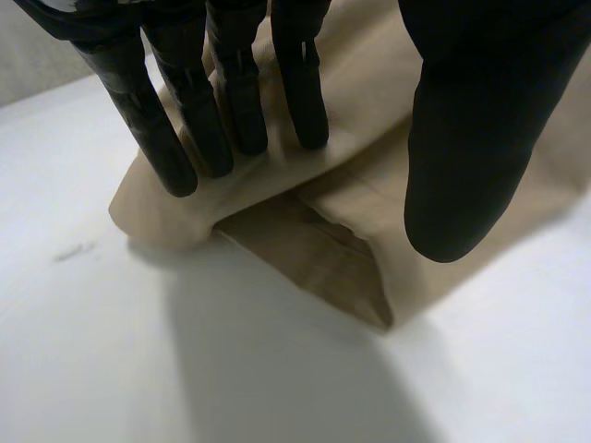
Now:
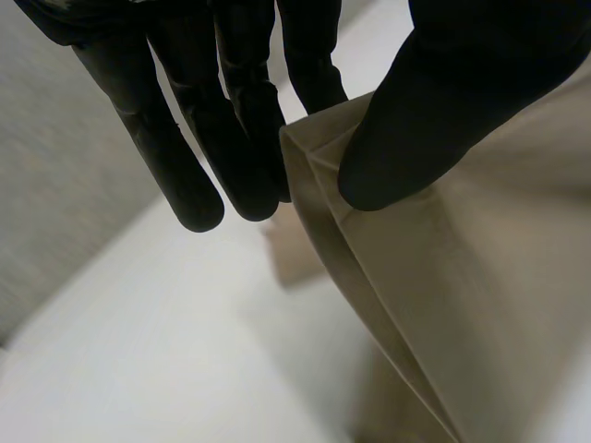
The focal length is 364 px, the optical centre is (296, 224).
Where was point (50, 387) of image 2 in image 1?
out of view
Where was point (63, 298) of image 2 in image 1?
[42, 100]
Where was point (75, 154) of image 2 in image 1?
out of view
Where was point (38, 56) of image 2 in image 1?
out of view
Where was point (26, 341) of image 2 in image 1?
out of view
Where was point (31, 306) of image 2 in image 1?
[7, 95]
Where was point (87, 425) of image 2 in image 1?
[15, 208]
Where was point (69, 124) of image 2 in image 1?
out of view
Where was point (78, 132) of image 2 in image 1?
out of view
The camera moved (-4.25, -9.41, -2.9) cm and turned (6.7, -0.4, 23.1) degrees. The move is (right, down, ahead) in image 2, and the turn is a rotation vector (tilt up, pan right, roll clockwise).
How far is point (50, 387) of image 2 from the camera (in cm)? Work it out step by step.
In image 1: out of view, so can't triangulate
Estimated depth ~ 53.7 cm
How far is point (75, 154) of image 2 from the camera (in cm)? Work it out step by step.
In image 1: out of view, so can't triangulate
Estimated depth ~ 65.3 cm
